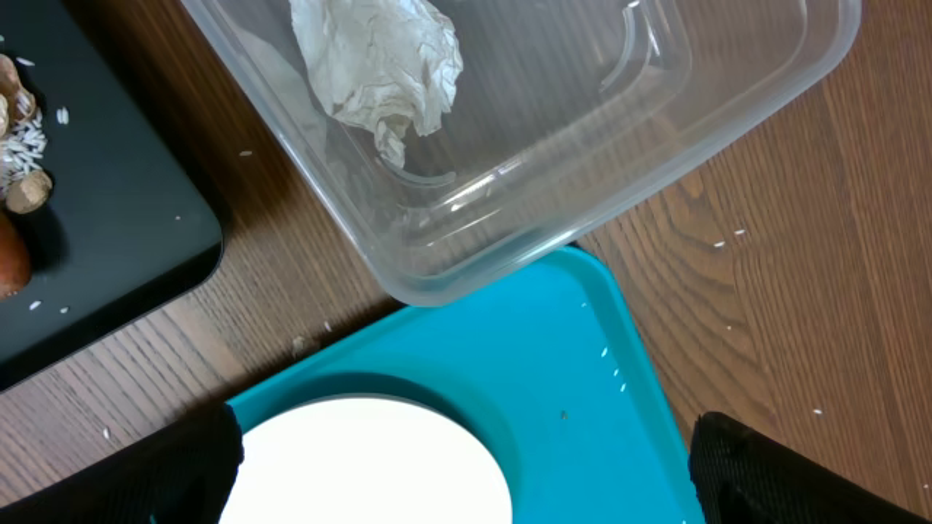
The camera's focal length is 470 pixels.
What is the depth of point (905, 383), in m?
0.347
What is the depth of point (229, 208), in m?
0.240
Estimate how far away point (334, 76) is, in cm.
18.9
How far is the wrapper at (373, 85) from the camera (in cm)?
19.4
